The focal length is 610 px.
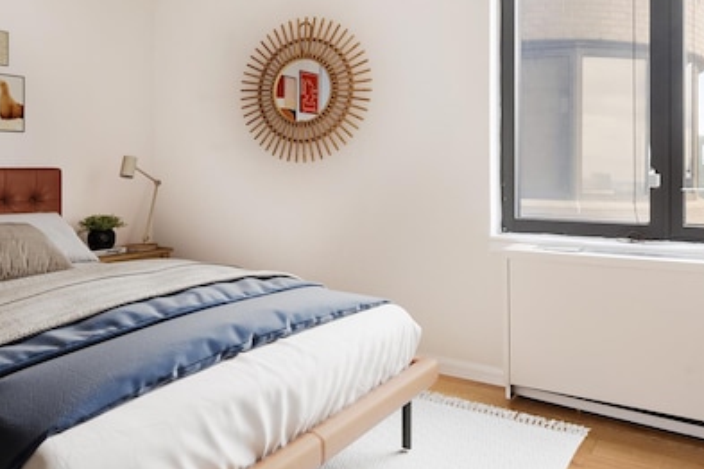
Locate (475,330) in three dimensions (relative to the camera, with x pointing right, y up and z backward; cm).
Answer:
(59, -45, -292)

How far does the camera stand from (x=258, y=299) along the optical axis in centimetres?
201

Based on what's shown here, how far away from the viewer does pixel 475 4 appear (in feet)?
9.06

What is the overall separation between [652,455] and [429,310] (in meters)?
1.20

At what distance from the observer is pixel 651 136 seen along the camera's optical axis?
2.48 metres

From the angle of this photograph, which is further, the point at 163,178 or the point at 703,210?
the point at 163,178

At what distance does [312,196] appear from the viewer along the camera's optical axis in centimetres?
340

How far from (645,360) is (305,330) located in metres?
1.32

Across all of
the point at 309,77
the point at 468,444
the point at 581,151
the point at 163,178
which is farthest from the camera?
the point at 163,178

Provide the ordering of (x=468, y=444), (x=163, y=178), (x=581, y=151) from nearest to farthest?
1. (x=468, y=444)
2. (x=581, y=151)
3. (x=163, y=178)

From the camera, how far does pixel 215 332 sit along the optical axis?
165 cm

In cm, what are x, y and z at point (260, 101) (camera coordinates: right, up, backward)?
(-52, 77, -350)

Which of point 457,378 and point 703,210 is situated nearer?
point 703,210

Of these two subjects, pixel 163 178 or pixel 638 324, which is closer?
pixel 638 324

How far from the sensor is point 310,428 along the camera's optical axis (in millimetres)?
1679

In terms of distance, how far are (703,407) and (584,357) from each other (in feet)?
1.42

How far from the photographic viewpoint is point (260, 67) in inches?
138

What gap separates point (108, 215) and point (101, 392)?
8.74ft

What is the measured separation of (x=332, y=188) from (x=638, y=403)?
5.91ft

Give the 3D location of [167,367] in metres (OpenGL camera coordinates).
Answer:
(-0.42, -0.30, -1.46)

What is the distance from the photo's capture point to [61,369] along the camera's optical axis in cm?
140

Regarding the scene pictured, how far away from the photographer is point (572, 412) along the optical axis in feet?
8.23

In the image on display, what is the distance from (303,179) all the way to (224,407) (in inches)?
83.4
